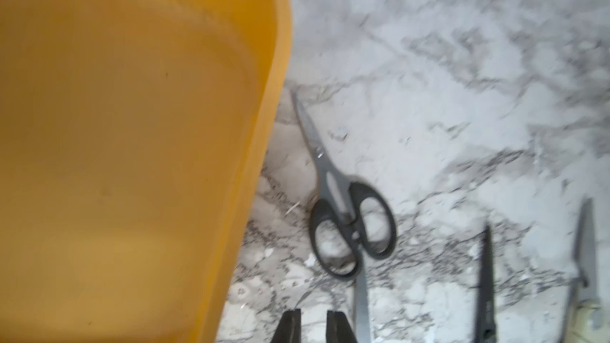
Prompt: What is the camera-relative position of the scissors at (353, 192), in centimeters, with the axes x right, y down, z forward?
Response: (2.7, 0.5, 16.2)

